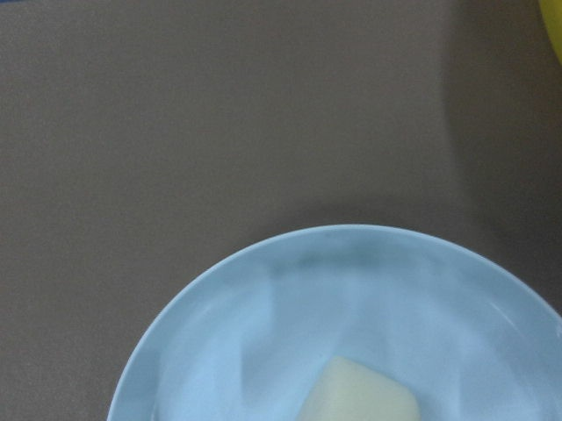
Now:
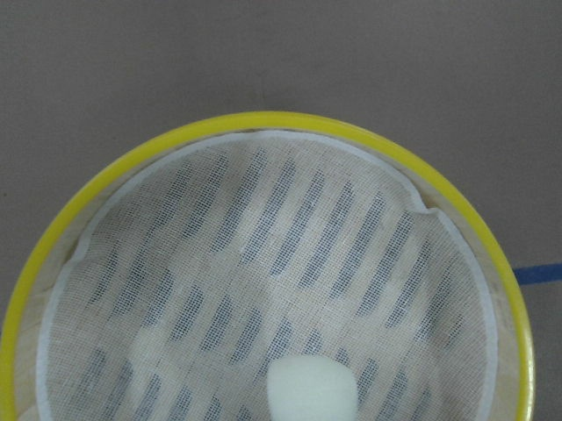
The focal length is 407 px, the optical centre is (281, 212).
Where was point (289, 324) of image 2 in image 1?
out of view
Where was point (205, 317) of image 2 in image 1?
out of view
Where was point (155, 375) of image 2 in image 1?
out of view
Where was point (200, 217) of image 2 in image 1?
out of view
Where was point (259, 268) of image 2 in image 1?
out of view
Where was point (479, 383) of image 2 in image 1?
out of view
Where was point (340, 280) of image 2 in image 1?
out of view
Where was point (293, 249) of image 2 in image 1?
out of view
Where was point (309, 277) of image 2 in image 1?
out of view
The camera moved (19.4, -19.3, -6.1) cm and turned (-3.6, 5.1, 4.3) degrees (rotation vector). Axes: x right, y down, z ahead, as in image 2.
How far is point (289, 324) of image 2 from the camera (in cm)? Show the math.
In image 1: out of view, so can't triangulate
Estimated depth ≈ 19.9 cm
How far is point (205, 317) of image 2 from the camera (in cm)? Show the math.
In image 1: out of view, so can't triangulate
Estimated depth ≈ 19.8 cm
